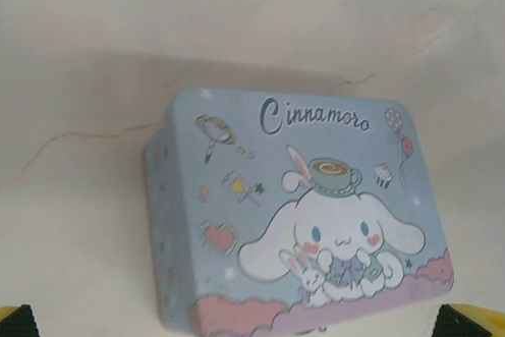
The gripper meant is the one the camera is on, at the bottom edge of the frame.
the tin box at (x=296, y=218) lateral side relative to the gripper ... right
the tin box at (x=296, y=218) forward distance from tips along the approach axis ... 11 cm
